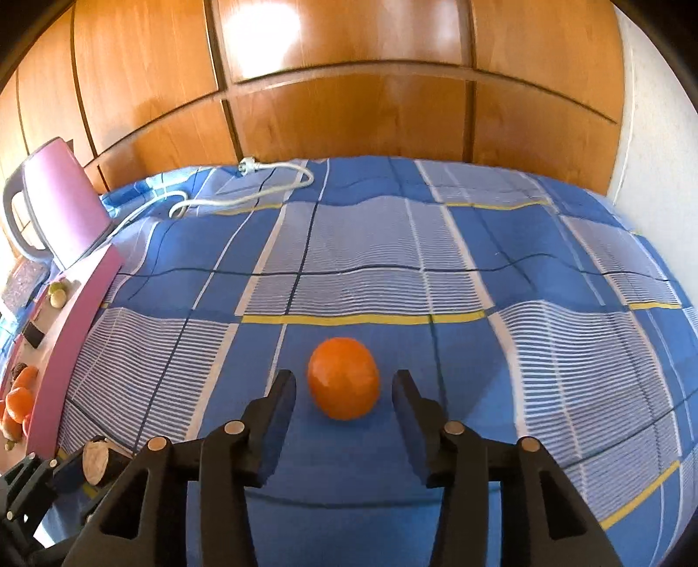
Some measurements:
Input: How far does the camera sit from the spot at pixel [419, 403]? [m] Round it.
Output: 0.09 m
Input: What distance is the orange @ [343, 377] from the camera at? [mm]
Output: 111 mm
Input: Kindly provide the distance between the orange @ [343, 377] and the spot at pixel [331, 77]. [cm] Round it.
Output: 41 cm
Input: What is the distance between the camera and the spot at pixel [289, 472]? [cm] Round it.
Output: 10 cm
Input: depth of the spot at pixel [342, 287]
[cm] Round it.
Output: 19 cm
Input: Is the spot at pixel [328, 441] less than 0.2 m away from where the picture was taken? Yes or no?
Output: yes
